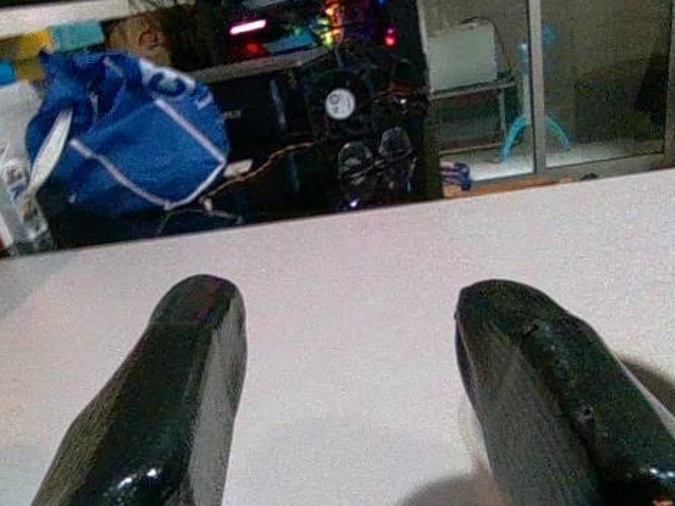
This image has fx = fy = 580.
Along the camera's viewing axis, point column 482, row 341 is 0.092 m out.
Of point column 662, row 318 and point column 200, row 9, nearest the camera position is point column 662, row 318.
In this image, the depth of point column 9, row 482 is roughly 0.330 m.
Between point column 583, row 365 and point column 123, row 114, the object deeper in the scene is point column 123, row 114.
